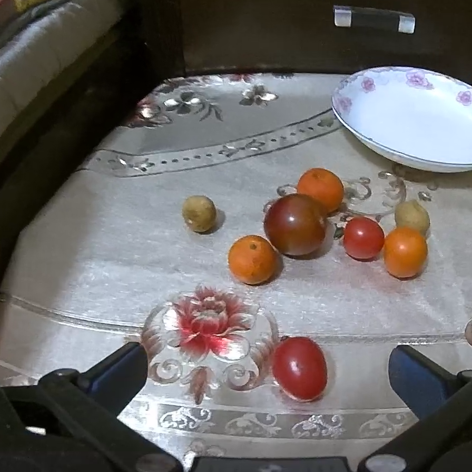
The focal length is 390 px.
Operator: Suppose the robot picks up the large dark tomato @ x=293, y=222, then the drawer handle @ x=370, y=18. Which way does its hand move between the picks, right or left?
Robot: right
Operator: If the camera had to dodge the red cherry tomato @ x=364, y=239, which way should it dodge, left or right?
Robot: left
